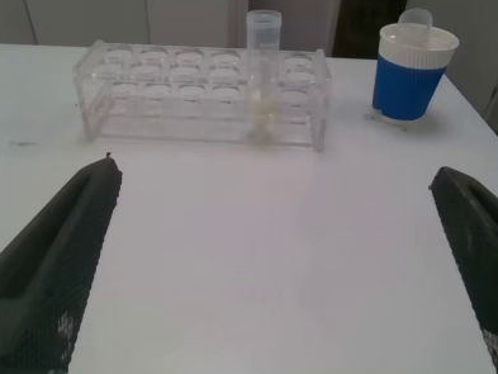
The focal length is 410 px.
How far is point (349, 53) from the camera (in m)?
2.518
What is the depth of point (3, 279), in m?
0.079
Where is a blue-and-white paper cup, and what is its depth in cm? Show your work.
Location: (417, 46)
Edge pixels: (379, 51), (439, 81)
Apparent size = √((439 - 379)² + (81 - 51)²) = 67 px
Physical size ≈ 6.9 cm
Distance = focal length · physical size / apparent size = 410 · 6.9 / 67 = 42.2 cm
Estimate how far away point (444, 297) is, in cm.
28.3
